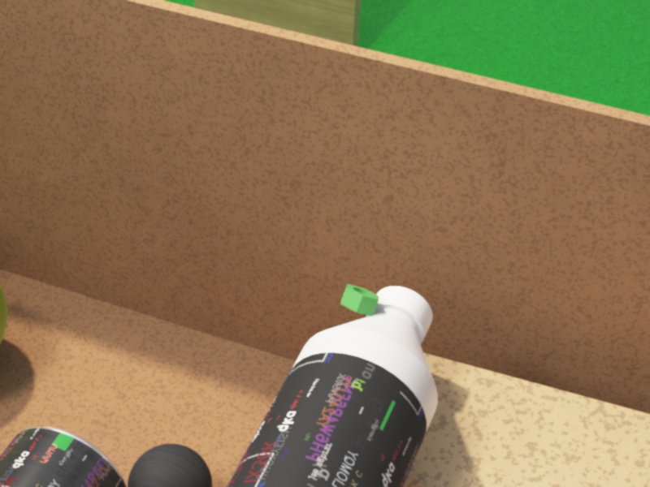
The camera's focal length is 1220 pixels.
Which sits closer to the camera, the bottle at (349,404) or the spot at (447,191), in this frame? the bottle at (349,404)
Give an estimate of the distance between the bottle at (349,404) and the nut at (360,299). approximately 71 mm
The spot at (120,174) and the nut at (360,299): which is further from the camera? the spot at (120,174)
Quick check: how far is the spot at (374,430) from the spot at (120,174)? approximately 245 mm
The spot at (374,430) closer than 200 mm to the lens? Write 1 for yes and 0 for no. 0
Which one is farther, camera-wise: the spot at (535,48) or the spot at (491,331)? the spot at (535,48)
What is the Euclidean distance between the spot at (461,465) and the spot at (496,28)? approximately 2029 mm
